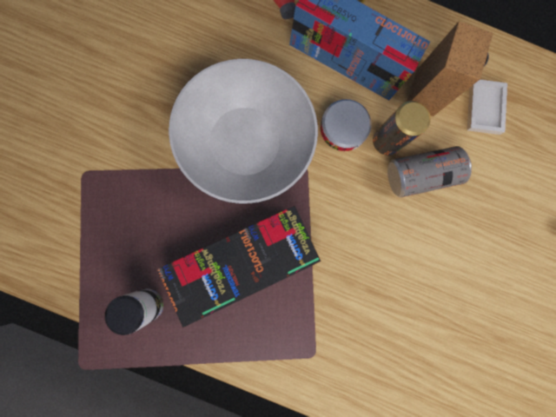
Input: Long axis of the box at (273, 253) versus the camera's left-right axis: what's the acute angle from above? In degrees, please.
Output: 25 degrees
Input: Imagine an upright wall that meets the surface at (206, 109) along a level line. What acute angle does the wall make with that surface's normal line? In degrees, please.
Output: 43 degrees
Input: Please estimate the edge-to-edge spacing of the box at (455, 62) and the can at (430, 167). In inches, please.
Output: 2.6 inches
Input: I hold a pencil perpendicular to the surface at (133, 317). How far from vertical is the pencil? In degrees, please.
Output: 0 degrees
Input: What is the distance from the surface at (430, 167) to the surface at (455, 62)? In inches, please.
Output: 6.5 inches
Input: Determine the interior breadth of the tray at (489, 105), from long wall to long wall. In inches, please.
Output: 1.8 inches
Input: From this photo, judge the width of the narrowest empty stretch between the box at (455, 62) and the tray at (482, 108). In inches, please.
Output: 1.9 inches
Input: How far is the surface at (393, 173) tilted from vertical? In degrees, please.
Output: 0 degrees
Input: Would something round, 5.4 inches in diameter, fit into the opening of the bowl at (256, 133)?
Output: Yes
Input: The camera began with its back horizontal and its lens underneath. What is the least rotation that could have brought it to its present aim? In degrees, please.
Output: 7 degrees
